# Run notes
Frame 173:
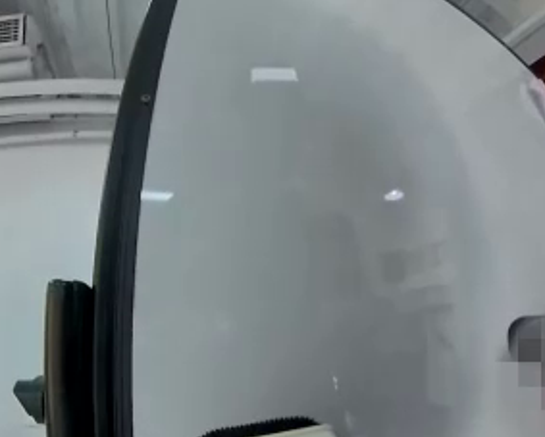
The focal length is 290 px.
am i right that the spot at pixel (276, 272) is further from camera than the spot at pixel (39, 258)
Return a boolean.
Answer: false
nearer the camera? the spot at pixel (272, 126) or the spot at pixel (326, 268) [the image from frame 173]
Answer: the spot at pixel (326, 268)
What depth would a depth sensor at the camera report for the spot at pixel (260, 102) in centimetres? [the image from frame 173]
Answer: about 20.3 centimeters
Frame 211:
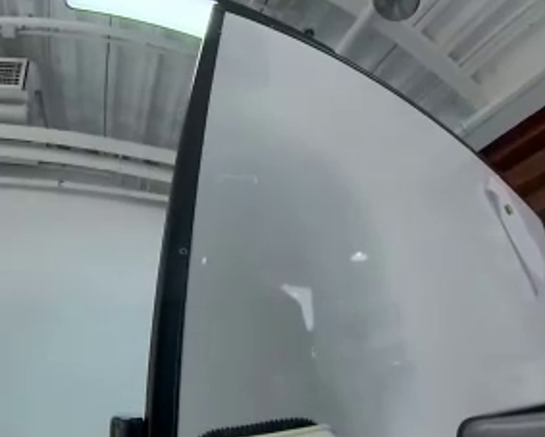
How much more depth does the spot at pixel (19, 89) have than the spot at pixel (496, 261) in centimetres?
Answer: about 82.6 centimeters
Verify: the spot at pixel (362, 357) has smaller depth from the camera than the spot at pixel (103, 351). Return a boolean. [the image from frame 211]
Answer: true
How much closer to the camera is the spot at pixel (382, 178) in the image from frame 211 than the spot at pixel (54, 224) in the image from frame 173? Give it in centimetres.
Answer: 119.4 centimeters
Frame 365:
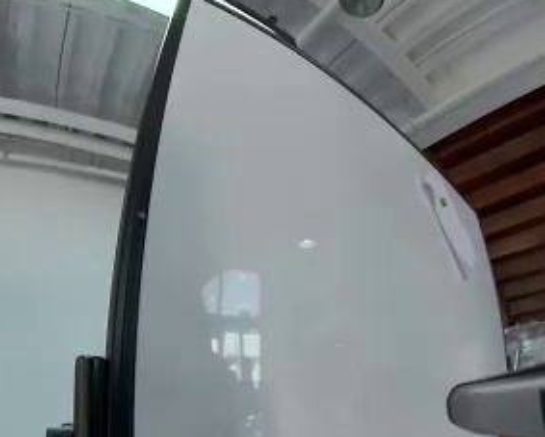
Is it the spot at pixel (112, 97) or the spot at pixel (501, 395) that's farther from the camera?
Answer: the spot at pixel (112, 97)
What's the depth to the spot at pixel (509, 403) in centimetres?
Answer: about 10.7 centimeters
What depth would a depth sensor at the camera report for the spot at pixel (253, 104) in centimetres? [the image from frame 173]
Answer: about 20.0 centimeters
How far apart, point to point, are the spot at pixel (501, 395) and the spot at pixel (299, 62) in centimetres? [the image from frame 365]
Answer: about 58.4 centimeters
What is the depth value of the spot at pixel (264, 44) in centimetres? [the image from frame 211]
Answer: about 42.9 centimeters
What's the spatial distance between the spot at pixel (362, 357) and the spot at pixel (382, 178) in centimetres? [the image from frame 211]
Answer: about 24.1 centimeters
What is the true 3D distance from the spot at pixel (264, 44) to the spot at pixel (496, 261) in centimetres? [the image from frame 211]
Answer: about 53.1 centimeters
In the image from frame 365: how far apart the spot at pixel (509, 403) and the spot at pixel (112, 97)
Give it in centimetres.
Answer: about 224.0 centimeters
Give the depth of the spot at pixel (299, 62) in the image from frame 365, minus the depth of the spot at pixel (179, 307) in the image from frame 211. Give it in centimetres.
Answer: 37.1 centimeters
